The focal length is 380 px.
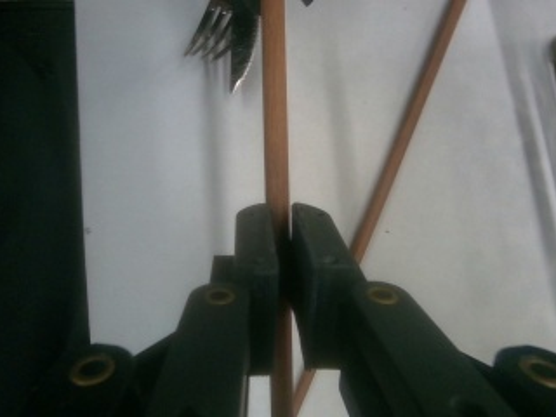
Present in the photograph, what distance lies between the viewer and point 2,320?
181 millimetres

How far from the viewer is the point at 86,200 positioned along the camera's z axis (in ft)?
0.579

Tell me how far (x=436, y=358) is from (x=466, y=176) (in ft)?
0.527

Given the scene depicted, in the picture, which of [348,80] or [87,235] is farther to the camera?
[348,80]

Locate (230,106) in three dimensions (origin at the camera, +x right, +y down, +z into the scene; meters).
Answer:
(-0.024, -0.051, 0.189)

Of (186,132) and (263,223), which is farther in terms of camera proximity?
(186,132)

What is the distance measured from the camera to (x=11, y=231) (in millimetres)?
195

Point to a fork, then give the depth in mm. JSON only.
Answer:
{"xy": [221, 40], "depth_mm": 192}

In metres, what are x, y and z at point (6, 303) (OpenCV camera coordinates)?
(-0.141, 0.049, 0.184)

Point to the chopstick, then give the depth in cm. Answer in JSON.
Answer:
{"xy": [275, 112], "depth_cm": 9.0}

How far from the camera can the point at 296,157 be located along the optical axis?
189mm

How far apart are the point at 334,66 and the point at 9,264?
0.201 metres

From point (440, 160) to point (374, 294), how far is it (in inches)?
5.72

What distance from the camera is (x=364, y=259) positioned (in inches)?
7.28

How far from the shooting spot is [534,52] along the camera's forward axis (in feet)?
0.679

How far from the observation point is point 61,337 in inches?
7.38

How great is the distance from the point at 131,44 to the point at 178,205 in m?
0.089

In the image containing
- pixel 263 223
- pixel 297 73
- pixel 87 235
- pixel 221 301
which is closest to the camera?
pixel 221 301

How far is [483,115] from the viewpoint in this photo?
200mm
